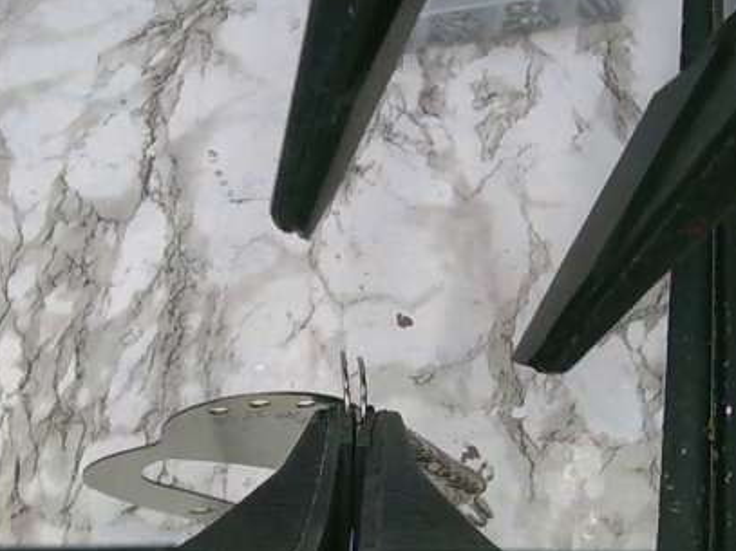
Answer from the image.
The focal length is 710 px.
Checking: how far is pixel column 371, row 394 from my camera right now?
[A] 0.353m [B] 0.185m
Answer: [A]
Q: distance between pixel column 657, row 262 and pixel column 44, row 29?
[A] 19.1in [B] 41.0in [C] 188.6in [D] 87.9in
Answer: [A]
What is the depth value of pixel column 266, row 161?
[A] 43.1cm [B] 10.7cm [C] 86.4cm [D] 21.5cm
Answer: [A]
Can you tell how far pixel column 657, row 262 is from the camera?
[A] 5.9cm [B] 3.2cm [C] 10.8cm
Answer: [C]
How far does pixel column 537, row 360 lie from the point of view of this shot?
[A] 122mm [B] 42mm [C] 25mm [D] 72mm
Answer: [A]
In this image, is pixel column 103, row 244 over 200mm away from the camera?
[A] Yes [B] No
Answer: [A]
